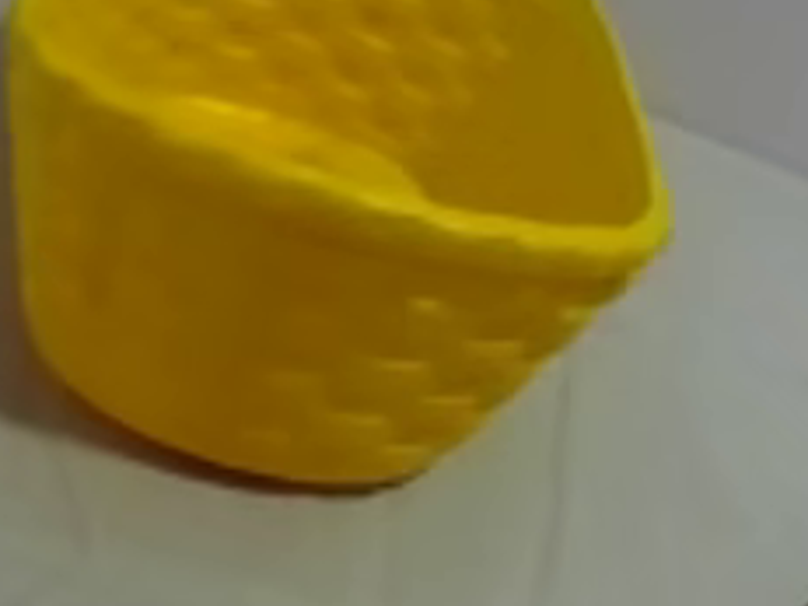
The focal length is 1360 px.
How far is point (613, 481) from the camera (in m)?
0.476
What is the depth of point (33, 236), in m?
0.367
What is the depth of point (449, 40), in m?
0.511
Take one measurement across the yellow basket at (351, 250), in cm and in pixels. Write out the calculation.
Real size ≈ 17.1 cm
Edge pixels: (12, 30), (585, 317)
Apparent size = sqrt((585 - 12)^2 + (317 - 30)^2) = 641 px
